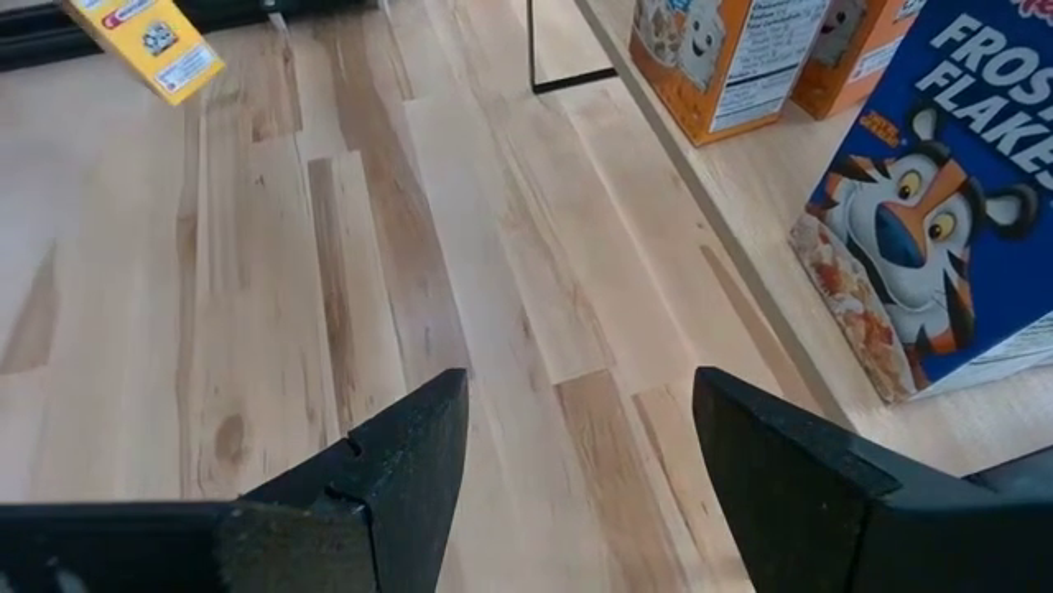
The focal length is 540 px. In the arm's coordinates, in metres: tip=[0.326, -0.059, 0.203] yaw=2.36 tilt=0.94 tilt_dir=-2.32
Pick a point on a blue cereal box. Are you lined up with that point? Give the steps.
Blue cereal box: at (923, 233)
Going straight down, the gripper lands at: (570, 549)
Offset right in the image: about 0.093 m
Offset up in the image: about 0.048 m
Image right, in the arm's axes = (cos(yaw), sin(yaw)) = (cos(2.36), sin(2.36)) = (-0.710, 0.704)
Image up, in the arm's axes = (-sin(yaw), cos(yaw)) = (-0.704, -0.710)
Move = offset right * image right + offset up * image up = 0.093 * (-0.710, 0.704) + 0.048 * (-0.704, -0.710) = (-0.100, 0.031) m
Target = tip + move = (0.326, -0.059) + (-0.100, 0.031) = (0.226, -0.028) m
Length of the move = sqrt((-0.100)^2 + 0.031^2) = 0.105 m
Lined up (within 0.02 m)? 0.105 >= 0.02, so no
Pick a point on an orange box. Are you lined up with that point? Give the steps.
Orange box: at (718, 51)
Going straight down, the gripper lands at: (570, 549)
Offset right in the image: about 0.056 m
Offset up in the image: about 0.141 m
Image right, in the arm's axes = (cos(yaw), sin(yaw)) = (cos(2.36), sin(2.36)) = (-0.710, 0.704)
Image up, in the arm's axes = (-sin(yaw), cos(yaw)) = (-0.704, -0.710)
Move = offset right * image right + offset up * image up = 0.056 * (-0.710, 0.704) + 0.141 * (-0.704, -0.710) = (-0.139, -0.061) m
Target = tip + move = (0.326, -0.059) + (-0.139, -0.061) = (0.187, -0.120) m
Length of the move = sqrt((-0.139)^2 + (-0.061)^2) = 0.152 m
Lined up (within 0.02 m)? 0.152 >= 0.02, so no
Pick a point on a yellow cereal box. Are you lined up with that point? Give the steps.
Yellow cereal box: at (140, 30)
Going straight down, the gripper lands at: (570, 549)
Offset right in the image: about -0.249 m
Offset up in the image: about 0.255 m
Image right, in the arm's axes = (cos(yaw), sin(yaw)) = (cos(2.36), sin(2.36)) = (-0.710, 0.704)
Image up, in the arm's axes = (-sin(yaw), cos(yaw)) = (-0.704, -0.710)
Move = offset right * image right + offset up * image up = -0.249 * (-0.710, 0.704) + 0.255 * (-0.704, -0.710) = (-0.003, -0.356) m
Target = tip + move = (0.326, -0.059) + (-0.003, -0.356) = (0.323, -0.415) m
Length of the move = sqrt((-0.003)^2 + (-0.356)^2) = 0.356 m
Lined up (within 0.02 m)? 0.356 >= 0.02, so no
